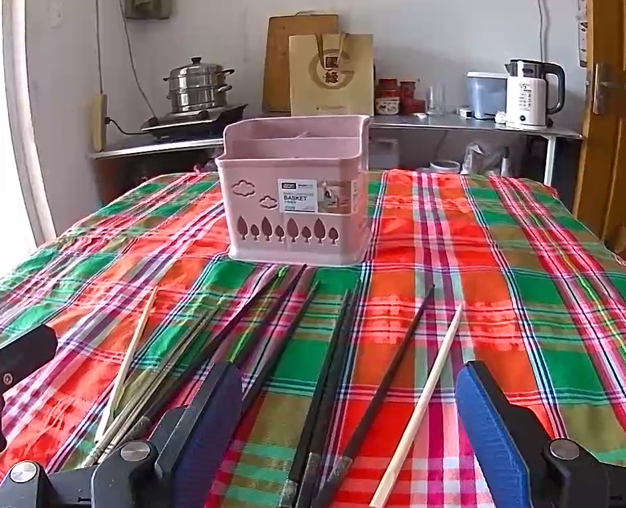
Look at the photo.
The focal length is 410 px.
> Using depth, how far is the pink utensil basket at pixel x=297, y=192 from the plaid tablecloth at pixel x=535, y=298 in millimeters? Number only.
244
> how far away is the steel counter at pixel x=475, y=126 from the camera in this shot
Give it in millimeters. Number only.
1252
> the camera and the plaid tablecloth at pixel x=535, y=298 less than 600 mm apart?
Yes
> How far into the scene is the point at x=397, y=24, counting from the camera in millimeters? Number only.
1523
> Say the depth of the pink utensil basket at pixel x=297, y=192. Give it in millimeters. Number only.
394
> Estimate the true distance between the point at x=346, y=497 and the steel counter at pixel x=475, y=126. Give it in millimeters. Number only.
1317
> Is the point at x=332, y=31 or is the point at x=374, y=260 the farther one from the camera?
point at x=332, y=31
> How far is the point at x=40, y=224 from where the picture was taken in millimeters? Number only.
1347
